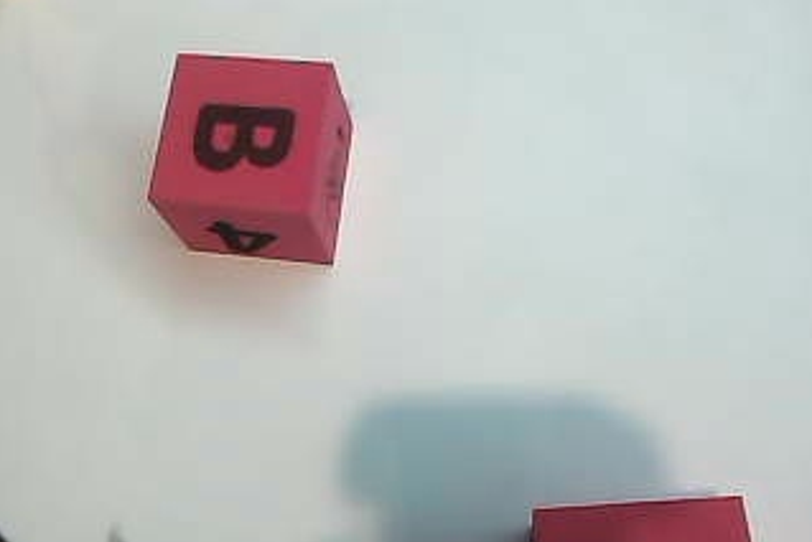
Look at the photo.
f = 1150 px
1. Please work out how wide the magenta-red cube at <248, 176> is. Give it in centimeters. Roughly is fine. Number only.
6
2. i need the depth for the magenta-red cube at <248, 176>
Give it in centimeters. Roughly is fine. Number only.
35
